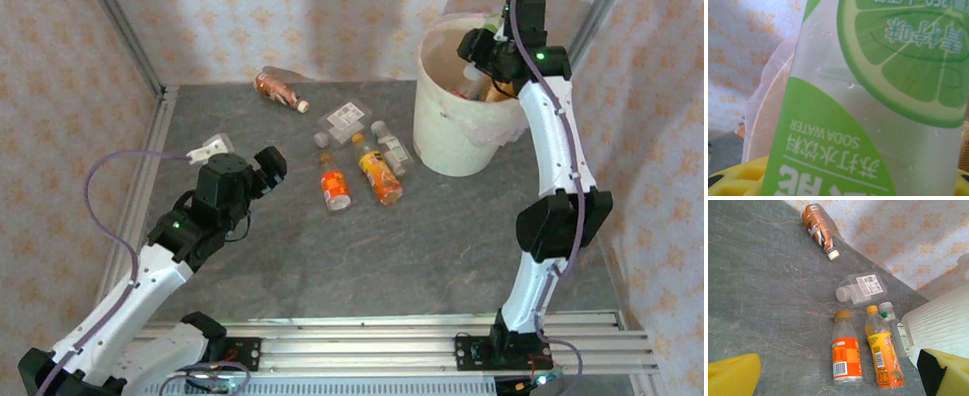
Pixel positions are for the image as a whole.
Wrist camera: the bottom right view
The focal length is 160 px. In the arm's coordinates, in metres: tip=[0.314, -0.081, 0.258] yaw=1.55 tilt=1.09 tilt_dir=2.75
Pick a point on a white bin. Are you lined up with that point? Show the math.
White bin: at (940, 327)
Spot straight below the gripper: (759, 379)
Offset right in the image ≈ 0.392 m
Offset up in the image ≈ 0.124 m
Image right, in the arm's axes = (cos(yaw), sin(yaw)) = (cos(1.55), sin(1.55)) = (0.021, 1.000)
Image up, in the arm's axes = (-sin(yaw), cos(yaw)) = (-1.000, 0.021)
Move = offset right × image right + offset up × image up = 0.392 × (0.021, 1.000) + 0.124 × (-1.000, 0.021) = (-0.116, 0.395) m
Goal = tip + move = (0.314, -0.081) + (-0.116, 0.395) = (0.198, 0.314) m
Distance to move = √((-0.116)² + 0.395²) = 0.412 m
Lined up (within 0.02 m)? 0.412 ≥ 0.02, so no
